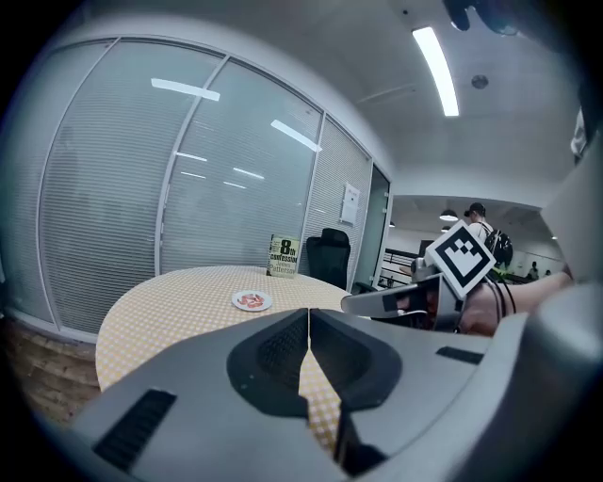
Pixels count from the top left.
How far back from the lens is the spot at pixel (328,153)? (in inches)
54.1 in
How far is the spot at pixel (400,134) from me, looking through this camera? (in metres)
2.019 m
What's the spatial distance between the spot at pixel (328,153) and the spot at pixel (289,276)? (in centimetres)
131.0 cm
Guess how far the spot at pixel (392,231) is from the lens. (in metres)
4.045 m
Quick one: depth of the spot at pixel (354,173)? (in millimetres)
1707 mm
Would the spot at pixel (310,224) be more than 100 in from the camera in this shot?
no
